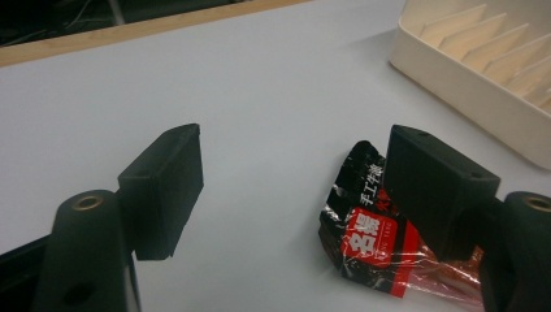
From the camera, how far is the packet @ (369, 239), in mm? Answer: 195 mm.
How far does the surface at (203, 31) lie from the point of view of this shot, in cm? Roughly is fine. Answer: 37 cm.
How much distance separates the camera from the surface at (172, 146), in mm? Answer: 89 mm.
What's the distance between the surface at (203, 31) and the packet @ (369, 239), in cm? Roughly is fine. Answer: 32 cm.
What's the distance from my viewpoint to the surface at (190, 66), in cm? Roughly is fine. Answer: 32 cm.
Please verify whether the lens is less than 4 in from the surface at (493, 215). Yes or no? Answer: Yes.
